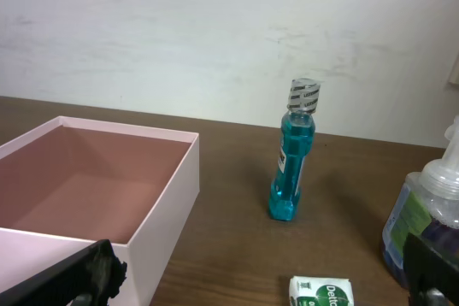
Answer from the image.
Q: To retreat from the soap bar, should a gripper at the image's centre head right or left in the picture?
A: Left.
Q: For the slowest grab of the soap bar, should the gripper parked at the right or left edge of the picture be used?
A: Left.
